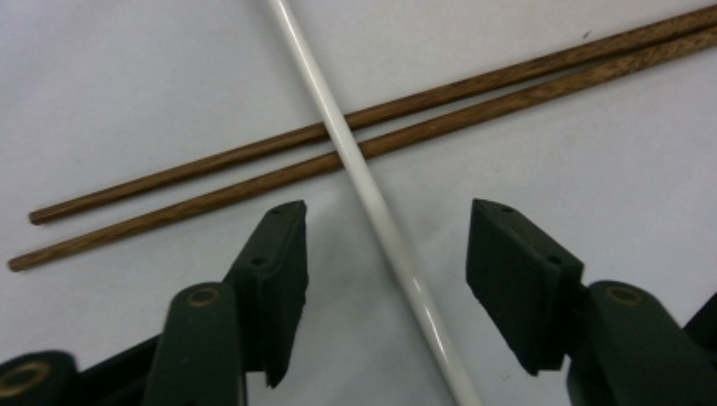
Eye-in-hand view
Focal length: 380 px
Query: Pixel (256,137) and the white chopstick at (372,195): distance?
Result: Roughly 1.7 inches in a straight line.
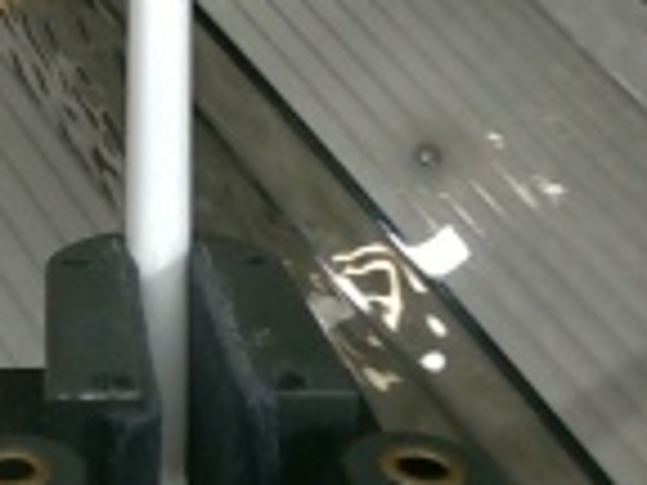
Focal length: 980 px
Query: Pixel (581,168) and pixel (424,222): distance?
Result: Roughly 2.2 inches in a straight line.
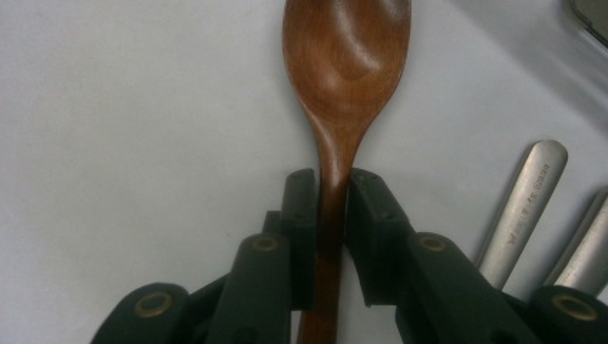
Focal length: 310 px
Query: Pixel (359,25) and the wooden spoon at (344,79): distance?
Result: Roughly 0.6 inches in a straight line.
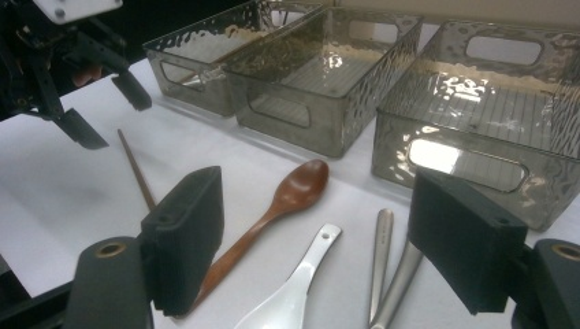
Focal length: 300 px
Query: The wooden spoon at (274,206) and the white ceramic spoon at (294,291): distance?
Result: Roughly 3.2 inches in a straight line.
